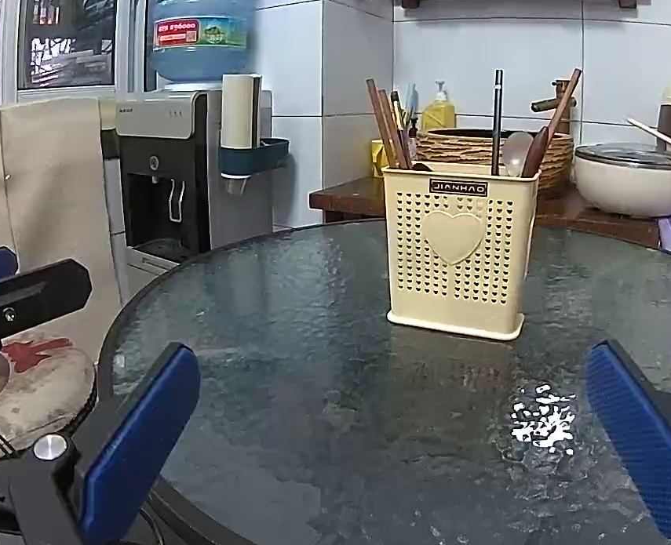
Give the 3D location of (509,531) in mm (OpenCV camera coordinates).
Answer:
(90, 146, 227)

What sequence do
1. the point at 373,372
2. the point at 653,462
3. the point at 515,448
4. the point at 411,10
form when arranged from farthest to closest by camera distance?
the point at 411,10 > the point at 373,372 > the point at 515,448 > the point at 653,462

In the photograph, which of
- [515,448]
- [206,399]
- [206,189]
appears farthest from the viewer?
[206,189]

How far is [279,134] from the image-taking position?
4.062ft

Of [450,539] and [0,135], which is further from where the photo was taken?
[0,135]

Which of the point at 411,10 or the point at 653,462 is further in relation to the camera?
the point at 411,10

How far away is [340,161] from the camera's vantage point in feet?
4.147

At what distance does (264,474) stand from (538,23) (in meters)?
1.344

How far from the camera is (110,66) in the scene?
3.841ft

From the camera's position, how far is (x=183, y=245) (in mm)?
1186

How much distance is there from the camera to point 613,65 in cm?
107.8

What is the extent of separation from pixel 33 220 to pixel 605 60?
1567 millimetres

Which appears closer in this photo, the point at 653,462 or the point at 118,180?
the point at 653,462

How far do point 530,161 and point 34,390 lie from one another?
62.8 centimetres

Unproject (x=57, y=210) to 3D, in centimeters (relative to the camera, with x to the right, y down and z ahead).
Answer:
(-71.3, -13.1, 108.1)

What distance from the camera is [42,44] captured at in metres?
0.987

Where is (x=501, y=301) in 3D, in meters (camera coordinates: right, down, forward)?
(0.152, 0.029, 0.428)

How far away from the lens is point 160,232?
1.219m

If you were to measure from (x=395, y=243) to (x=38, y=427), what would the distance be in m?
0.462

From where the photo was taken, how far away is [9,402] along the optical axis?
1.588ft

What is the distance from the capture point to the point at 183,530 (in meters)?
0.243

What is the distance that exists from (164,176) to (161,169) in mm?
19

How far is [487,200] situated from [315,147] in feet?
2.800
